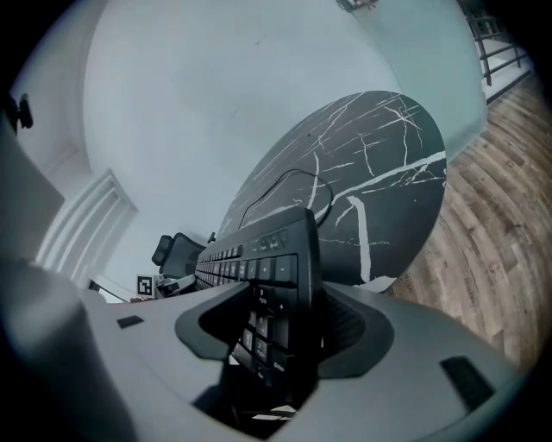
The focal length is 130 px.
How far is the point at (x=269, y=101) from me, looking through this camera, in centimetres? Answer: 52.0
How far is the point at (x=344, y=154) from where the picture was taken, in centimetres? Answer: 20.0
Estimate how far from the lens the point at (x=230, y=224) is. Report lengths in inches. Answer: 19.6
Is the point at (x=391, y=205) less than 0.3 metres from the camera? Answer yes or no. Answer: yes
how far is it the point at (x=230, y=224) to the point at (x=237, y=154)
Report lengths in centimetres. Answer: 49.8
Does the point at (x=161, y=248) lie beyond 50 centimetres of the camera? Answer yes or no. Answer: yes
